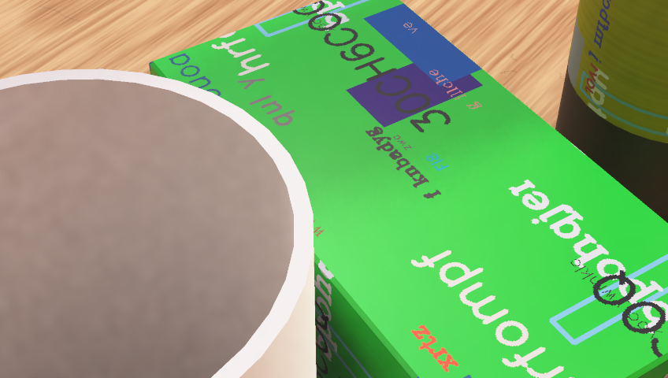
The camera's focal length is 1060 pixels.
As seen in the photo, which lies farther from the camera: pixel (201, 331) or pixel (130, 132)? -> Pixel (201, 331)
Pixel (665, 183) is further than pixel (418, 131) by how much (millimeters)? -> 64 mm
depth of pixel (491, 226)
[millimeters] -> 208 mm
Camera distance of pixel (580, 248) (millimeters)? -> 204 mm
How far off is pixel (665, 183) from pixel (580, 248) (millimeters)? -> 99 mm
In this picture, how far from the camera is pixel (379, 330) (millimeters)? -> 189 mm
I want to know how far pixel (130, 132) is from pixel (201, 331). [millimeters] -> 58 mm
